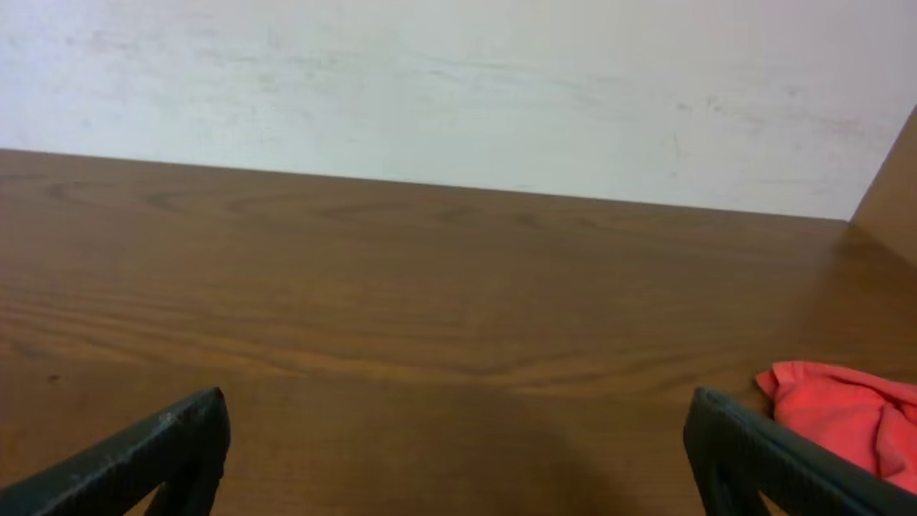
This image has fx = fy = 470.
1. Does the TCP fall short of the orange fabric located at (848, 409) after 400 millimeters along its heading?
No.
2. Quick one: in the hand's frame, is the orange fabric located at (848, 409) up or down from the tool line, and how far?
Down by 147 millimeters.
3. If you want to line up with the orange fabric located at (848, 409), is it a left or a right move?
Right.
